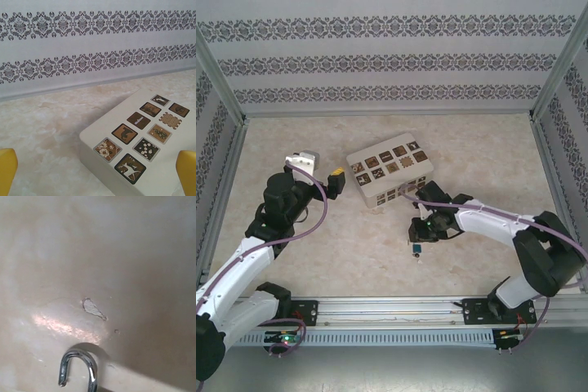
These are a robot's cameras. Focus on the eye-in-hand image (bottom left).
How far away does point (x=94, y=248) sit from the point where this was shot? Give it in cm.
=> 10 centimeters
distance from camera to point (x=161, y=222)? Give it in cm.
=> 9 centimeters
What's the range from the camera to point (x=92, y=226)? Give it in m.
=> 0.10 meters
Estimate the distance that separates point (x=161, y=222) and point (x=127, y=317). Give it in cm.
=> 4 centimeters
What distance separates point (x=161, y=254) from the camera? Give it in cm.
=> 9 centimeters
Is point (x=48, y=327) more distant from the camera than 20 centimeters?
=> No
